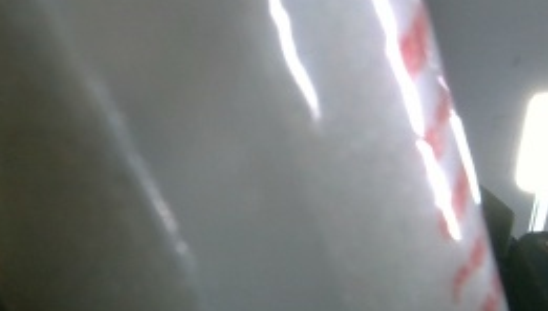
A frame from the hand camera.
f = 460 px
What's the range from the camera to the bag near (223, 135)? Approximately 5.3 centimetres.
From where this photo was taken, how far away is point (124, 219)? Approximately 5.2 centimetres.
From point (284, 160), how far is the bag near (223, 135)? Approximately 0.8 centimetres.
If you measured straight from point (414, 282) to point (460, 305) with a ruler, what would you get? Approximately 0.8 centimetres.
